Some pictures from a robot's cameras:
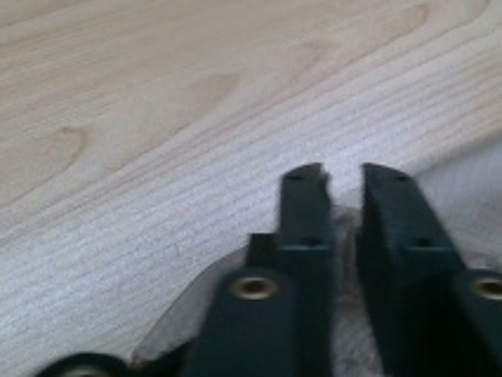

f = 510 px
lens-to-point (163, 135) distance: 6.3 in
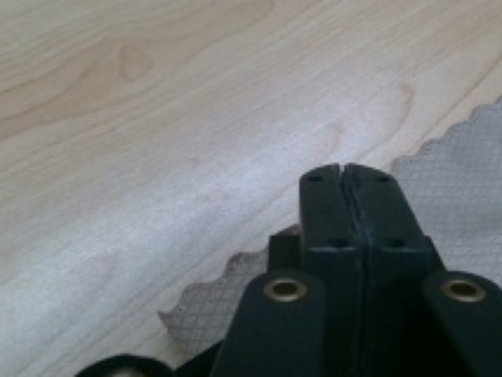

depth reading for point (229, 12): 7.6 in
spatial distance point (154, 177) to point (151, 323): 1.8 in
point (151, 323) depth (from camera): 5.7 in
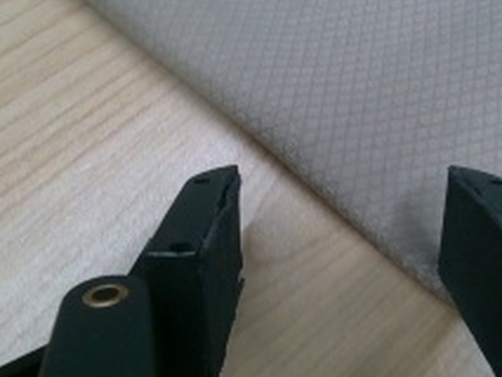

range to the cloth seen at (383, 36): 4.6 in
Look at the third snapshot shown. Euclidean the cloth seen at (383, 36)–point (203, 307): 3.1 in
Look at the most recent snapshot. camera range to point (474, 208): 3.1 in
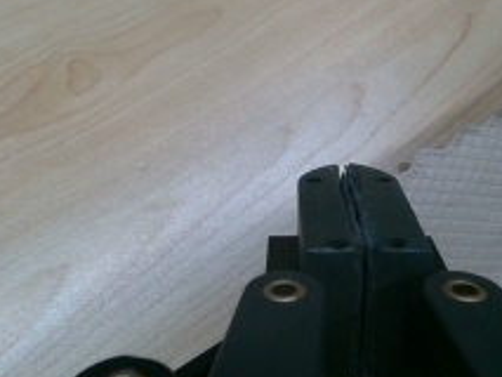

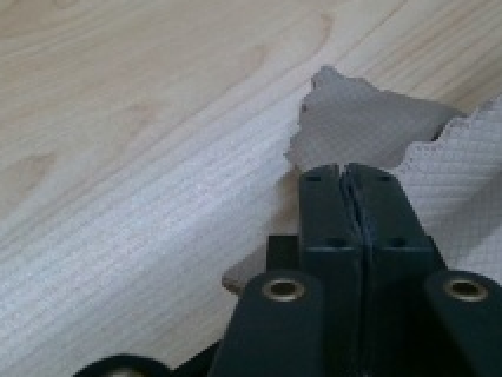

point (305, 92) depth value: 7.2 in
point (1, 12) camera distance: 7.1 in
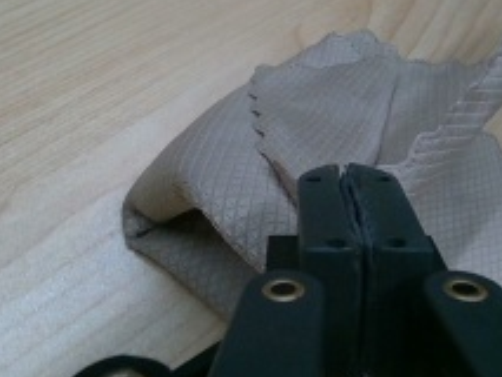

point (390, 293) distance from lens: 3.0 in
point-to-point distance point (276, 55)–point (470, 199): 3.8 in
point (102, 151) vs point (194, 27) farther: point (194, 27)
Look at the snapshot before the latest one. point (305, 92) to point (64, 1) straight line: 3.6 in
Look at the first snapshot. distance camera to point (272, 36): 7.1 in
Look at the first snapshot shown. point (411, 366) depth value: 2.8 in
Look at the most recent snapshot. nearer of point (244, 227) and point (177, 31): point (244, 227)
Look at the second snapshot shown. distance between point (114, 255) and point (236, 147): 2.0 in
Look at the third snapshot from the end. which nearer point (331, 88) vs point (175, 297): point (175, 297)
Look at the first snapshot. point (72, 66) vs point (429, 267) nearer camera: point (429, 267)
